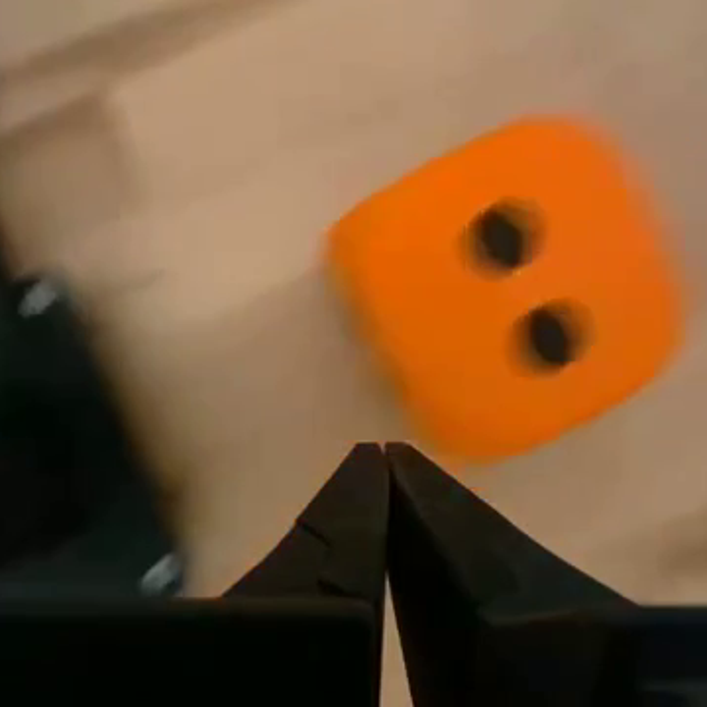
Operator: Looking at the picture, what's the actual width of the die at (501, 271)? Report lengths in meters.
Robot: Approximately 0.077 meters
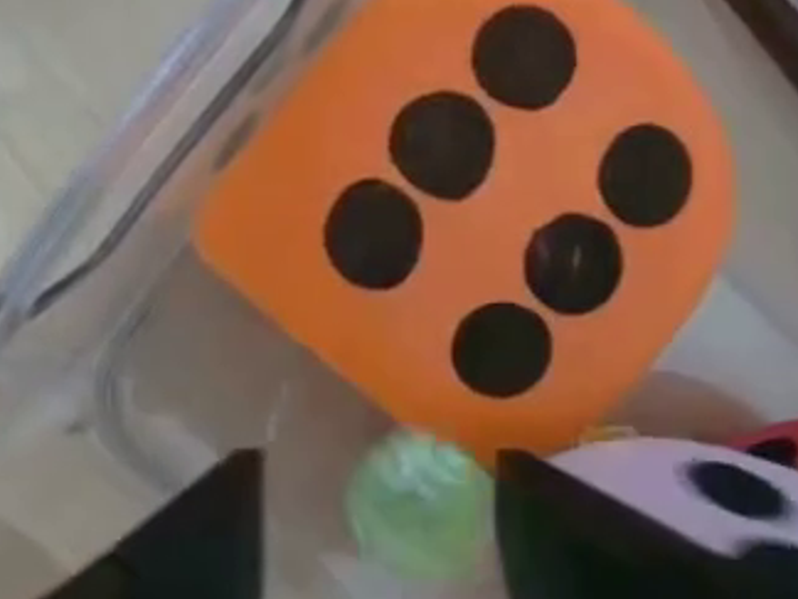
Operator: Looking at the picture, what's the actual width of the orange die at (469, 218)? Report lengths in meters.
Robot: Approximately 0.077 meters
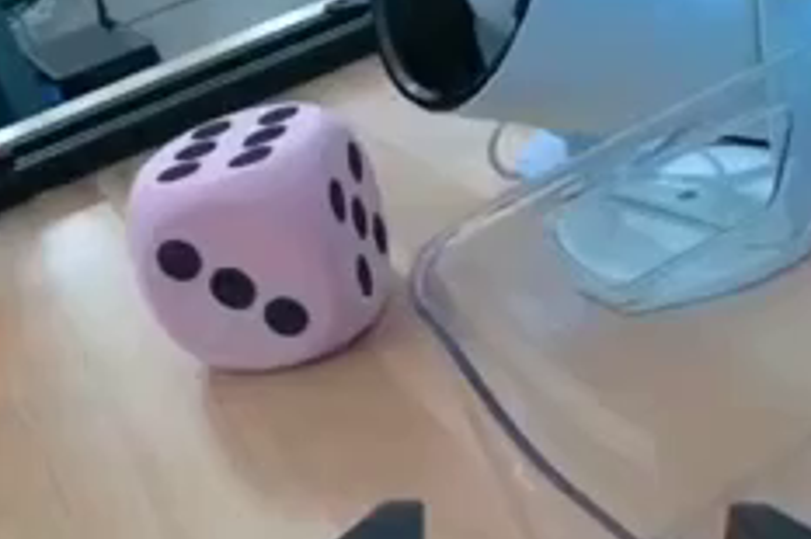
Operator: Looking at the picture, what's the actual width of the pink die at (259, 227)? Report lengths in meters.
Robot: Approximately 0.095 meters
